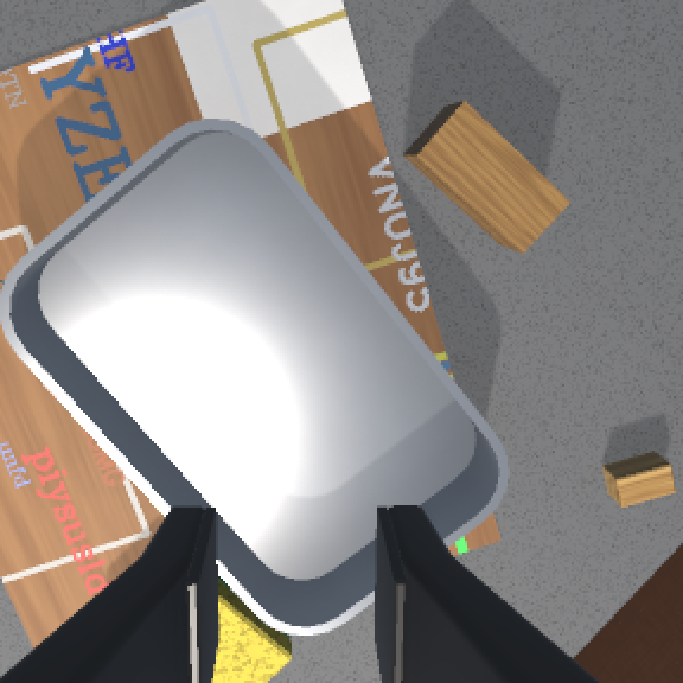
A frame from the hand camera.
point 96,105 depth estimate: 16 in
point 190,292 vs point 660,589 nearer: point 190,292
the bin at 250,371 depth estimate: 17 in
point 603,634 depth beyond point 281,352: 18 in
distance from camera to point 345,290: 17 in
viewer distance to the block at 487,176: 16 in
point 27,62 observed depth: 16 in
